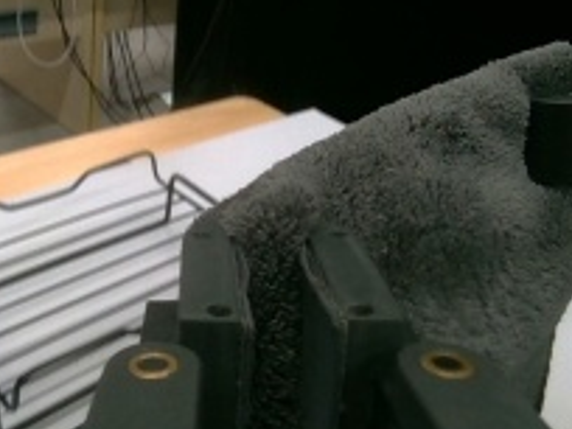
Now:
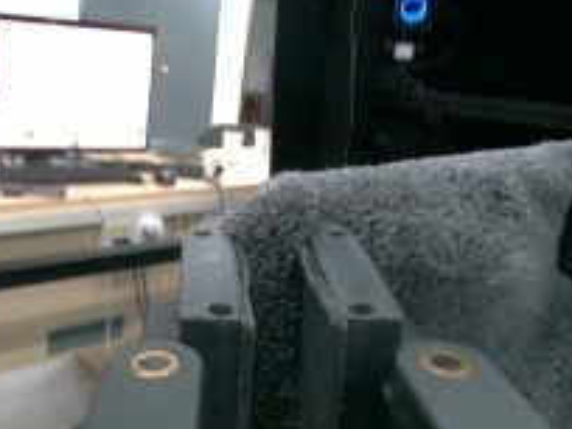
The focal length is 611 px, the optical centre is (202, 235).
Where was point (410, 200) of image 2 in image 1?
moved
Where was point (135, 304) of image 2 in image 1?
out of view
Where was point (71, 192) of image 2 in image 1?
out of view
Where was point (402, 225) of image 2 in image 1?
moved
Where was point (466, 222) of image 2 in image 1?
moved
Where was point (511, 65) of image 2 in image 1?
out of view
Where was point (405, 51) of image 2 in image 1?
out of view
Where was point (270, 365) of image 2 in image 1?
moved
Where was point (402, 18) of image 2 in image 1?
out of view
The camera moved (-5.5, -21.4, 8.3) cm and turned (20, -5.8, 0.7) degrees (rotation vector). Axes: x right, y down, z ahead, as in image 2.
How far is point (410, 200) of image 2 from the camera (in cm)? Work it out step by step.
In image 1: it moved, so can't triangulate
Depth by eye ≈ 13.6 cm
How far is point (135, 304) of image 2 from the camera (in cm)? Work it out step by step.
In image 1: out of view, so can't triangulate
Depth by eye ≈ 163.4 cm
